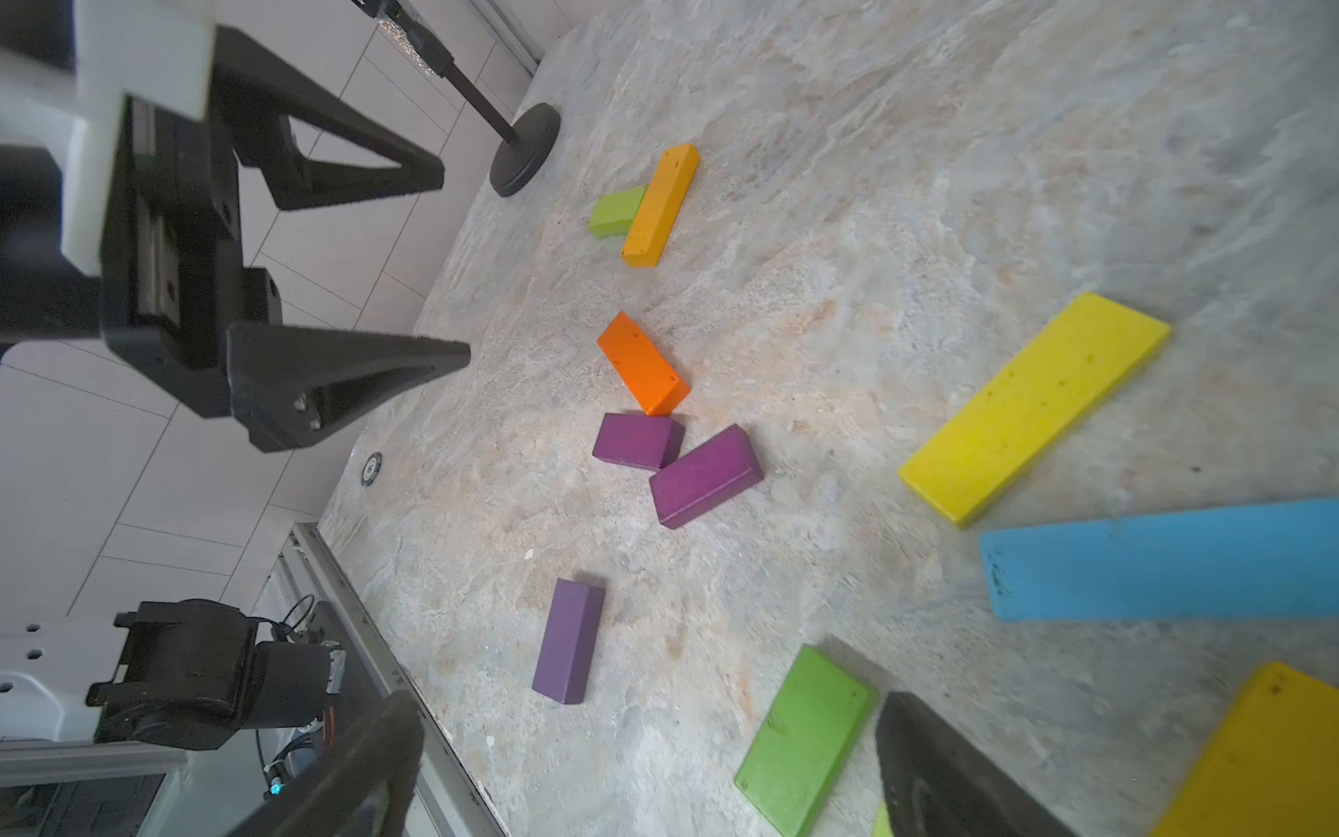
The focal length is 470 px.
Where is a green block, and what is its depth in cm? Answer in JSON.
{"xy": [811, 725], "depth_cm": 18.3}
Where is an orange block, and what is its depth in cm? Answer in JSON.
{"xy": [657, 388], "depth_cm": 29.7}
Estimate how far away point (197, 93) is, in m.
0.122
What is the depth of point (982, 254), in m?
0.217
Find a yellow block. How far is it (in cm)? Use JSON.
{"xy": [1095, 344], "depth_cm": 16.8}
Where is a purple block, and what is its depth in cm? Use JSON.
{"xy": [718, 469], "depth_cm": 25.0}
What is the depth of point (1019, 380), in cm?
17.9
